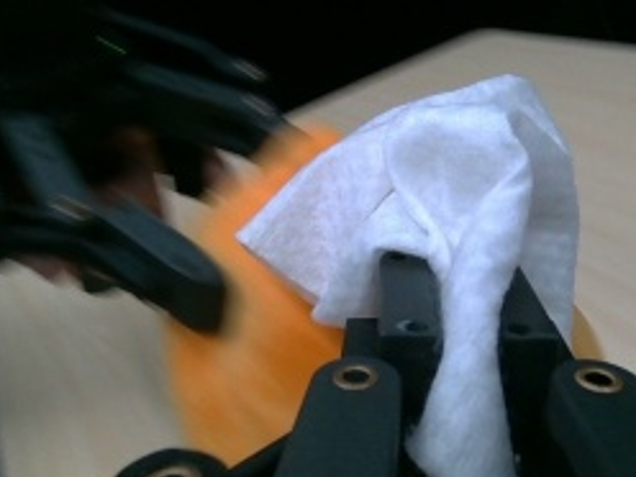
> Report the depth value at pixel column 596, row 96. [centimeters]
45.4
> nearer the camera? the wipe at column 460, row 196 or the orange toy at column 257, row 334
wipe
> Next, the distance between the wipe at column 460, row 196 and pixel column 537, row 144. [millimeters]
17
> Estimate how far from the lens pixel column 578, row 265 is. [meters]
0.287
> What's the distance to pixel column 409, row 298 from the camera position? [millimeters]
80
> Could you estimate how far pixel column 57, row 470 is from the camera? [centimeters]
27.4
